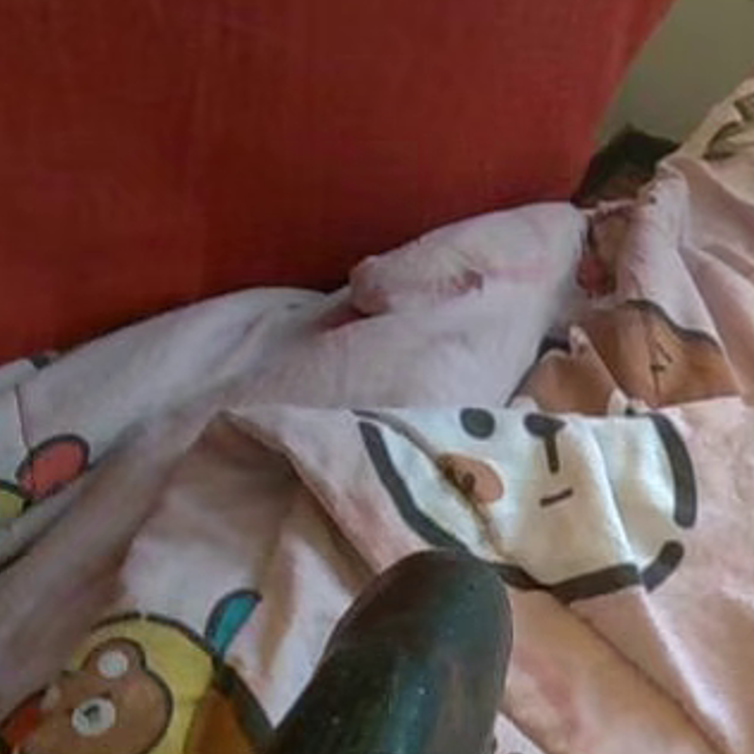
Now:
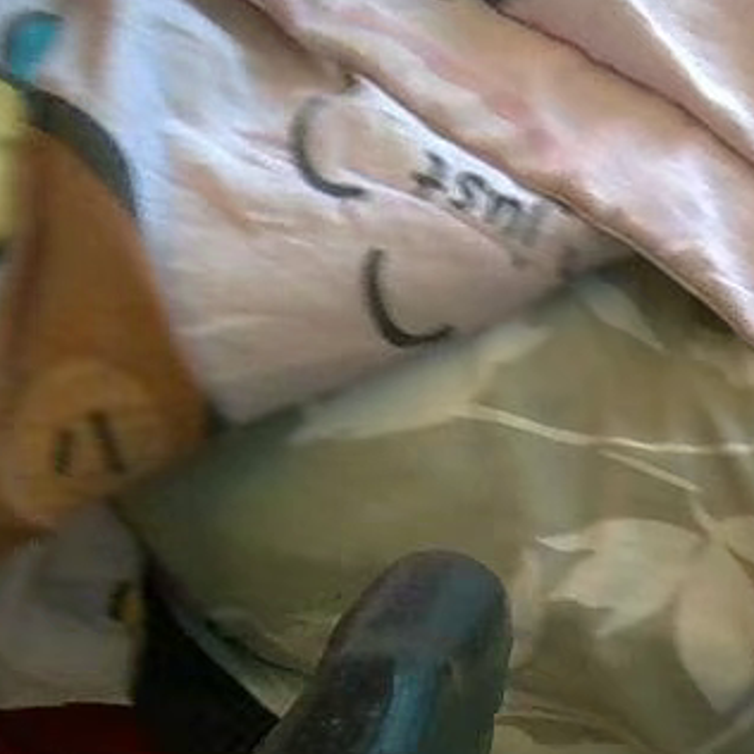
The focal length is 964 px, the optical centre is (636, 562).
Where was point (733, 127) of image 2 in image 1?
[719, 736]
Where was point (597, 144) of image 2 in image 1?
[615, 736]
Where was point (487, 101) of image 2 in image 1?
[542, 688]
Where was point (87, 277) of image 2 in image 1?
out of view
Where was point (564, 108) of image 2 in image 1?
[597, 700]
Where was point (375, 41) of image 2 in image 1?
hidden
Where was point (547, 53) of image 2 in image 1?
[592, 652]
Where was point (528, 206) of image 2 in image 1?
out of view
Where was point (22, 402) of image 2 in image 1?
out of view
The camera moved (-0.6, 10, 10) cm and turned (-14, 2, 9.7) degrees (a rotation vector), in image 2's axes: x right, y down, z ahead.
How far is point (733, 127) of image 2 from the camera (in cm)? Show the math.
In image 1: (719, 736)
Lens distortion: small
With the camera's turn undone = (719, 736) rotated by (14, -2, -9.7) degrees = (692, 486)
Shift in y = 486 − 127 = 359 px
Pixels from centre = 486 − 562 = -76 px
Depth = (focal length × move down − pixels from centre × move ahead) ÷ shift = (964 × 10 − (-76) × 10) ÷ 359 = (9640 − (-760)) ÷ 359 = 10400 ÷ 359 = 29.0 cm
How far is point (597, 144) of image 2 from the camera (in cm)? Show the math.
In image 1: (615, 736)
Lens distortion: small
With the camera's turn undone = (615, 736) rotated by (14, -2, -9.7) degrees = (591, 504)
Shift in y = 504 − 144 = 360 px
Pixels from centre = 504 − 562 = -58 px
Depth = (focal length × move down − pixels from centre × move ahead) ÷ shift = (964 × 10 − (-58) × 10) ÷ 360 = (9640 − (-580)) ÷ 360 = 10220 ÷ 360 = 28.4 cm
